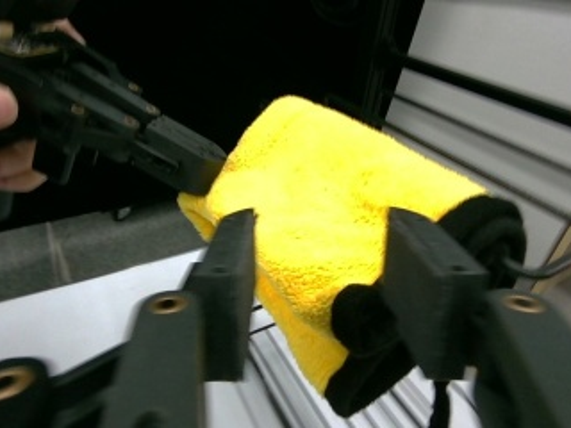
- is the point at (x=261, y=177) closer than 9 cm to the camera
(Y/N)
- N
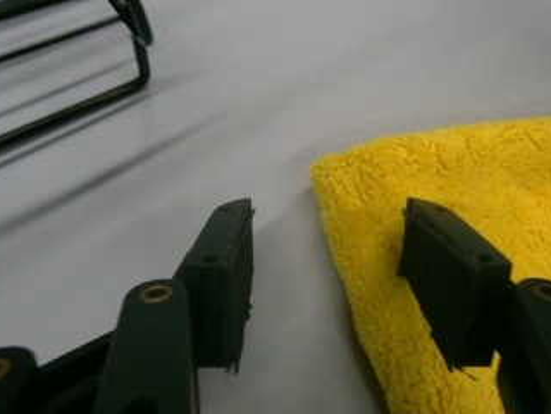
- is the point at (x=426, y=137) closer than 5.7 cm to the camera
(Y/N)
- N
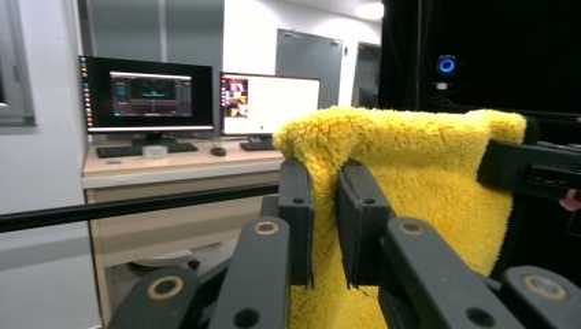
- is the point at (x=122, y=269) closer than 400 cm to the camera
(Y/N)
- Y
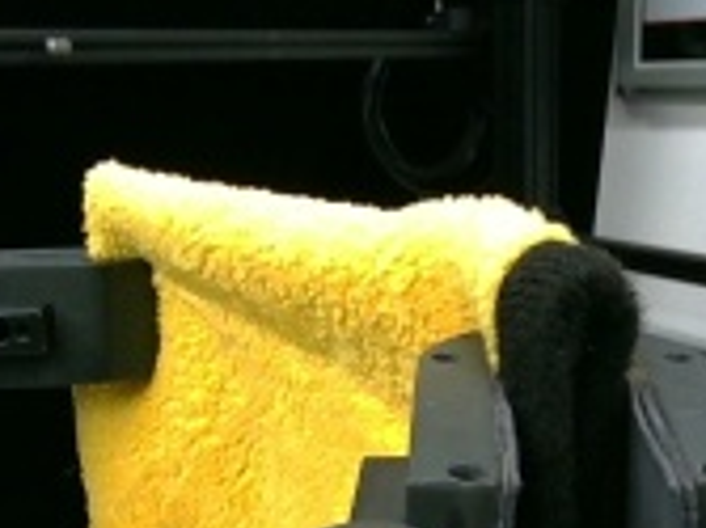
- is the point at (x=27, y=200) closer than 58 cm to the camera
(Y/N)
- N
